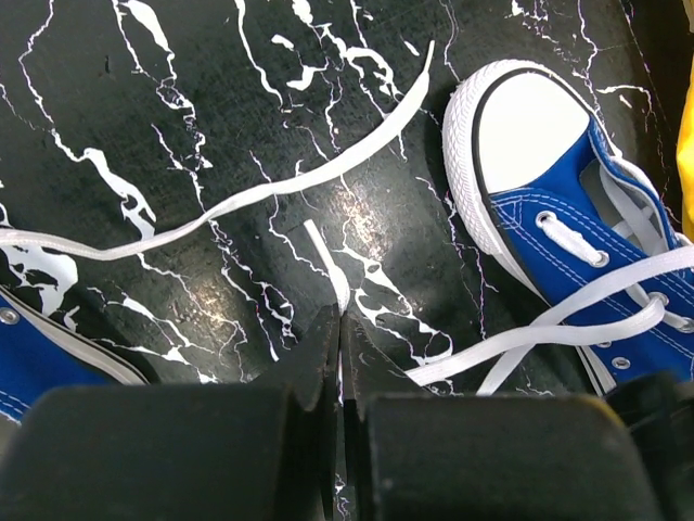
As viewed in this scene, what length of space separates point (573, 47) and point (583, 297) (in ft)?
0.49

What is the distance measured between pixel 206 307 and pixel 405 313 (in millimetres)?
110

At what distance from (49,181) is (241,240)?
0.309 ft

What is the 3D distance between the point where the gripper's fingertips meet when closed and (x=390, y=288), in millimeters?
96

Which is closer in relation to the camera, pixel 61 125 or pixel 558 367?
pixel 61 125

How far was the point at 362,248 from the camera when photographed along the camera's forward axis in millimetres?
236

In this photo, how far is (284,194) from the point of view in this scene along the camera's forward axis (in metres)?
0.22

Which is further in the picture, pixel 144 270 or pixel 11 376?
pixel 144 270

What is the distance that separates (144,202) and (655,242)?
0.828 ft

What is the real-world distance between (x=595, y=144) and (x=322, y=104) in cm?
13.9

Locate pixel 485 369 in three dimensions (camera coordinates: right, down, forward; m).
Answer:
(0.084, 0.065, 0.259)

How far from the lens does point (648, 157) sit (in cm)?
26.6

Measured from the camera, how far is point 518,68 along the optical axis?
0.665 ft

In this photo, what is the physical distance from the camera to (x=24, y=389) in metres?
0.15

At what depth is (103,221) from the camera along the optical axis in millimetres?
208

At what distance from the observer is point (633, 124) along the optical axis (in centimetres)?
26.1

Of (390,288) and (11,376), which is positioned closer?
(11,376)

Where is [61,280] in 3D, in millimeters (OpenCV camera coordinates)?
(-142, 8, 207)

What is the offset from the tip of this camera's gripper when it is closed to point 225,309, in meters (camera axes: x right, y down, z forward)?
(-0.064, 0.005, 0.075)

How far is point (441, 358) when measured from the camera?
253 mm

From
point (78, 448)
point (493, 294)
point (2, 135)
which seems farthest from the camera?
point (493, 294)

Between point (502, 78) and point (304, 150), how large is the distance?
0.340 feet

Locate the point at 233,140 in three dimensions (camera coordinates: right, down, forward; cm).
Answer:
(-5.9, -6.3, 21.6)

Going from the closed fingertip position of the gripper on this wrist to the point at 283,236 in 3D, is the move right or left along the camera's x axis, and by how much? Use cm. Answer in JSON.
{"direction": "left", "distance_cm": 3.3}

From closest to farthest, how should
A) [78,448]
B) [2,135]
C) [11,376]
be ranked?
1. [78,448]
2. [11,376]
3. [2,135]

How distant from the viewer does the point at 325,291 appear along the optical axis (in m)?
0.23

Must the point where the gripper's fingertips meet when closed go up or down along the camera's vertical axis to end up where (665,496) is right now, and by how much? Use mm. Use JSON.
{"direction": "down", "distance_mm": 62}
